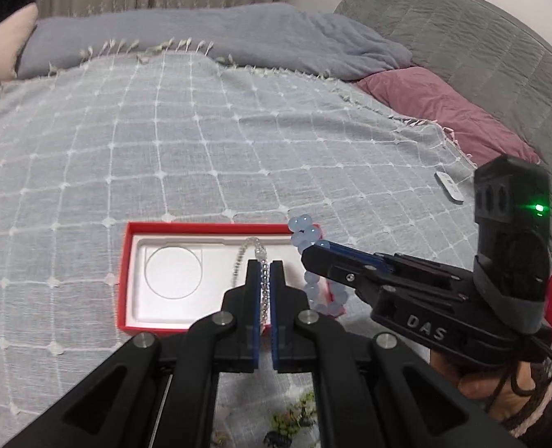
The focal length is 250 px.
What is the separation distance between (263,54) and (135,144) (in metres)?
0.505

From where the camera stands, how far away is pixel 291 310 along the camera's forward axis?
8.5 cm

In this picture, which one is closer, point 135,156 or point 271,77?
point 135,156

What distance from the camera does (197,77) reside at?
19.86 inches

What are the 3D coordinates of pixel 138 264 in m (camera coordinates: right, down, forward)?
(-0.115, 0.036, 0.189)

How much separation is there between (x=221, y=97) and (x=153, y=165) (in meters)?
0.248

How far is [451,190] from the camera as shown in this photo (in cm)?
49.1

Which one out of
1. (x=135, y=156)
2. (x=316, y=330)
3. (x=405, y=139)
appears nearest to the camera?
(x=316, y=330)

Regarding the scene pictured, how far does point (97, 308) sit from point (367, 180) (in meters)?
0.429

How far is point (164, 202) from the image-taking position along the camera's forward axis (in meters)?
0.277

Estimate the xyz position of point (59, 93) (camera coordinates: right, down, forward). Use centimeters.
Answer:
(-47.8, -27.9, 34.6)

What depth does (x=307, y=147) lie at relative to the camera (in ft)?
1.393

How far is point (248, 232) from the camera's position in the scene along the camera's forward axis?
9.12 inches

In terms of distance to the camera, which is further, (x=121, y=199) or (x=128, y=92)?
(x=128, y=92)

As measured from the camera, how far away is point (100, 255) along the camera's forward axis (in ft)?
0.703

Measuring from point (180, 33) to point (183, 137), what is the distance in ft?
1.545

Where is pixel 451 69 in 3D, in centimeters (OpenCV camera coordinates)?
(73.6, -60.9, 70.1)

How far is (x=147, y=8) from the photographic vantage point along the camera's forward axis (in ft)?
4.004

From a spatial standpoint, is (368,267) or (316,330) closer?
(316,330)

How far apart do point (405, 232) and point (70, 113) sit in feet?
2.060

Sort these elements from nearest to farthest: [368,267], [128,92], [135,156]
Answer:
1. [368,267]
2. [135,156]
3. [128,92]

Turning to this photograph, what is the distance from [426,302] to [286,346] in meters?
0.076

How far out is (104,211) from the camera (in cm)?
24.3
